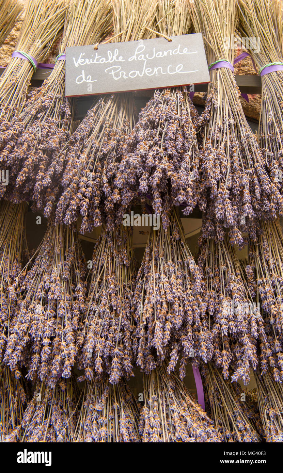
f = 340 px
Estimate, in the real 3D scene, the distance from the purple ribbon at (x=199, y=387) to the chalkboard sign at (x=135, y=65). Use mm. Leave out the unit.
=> 540
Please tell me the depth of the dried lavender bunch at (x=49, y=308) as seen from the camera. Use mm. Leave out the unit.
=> 530
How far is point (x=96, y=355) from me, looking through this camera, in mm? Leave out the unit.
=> 499
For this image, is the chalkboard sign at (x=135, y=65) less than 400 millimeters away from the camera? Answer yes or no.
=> No
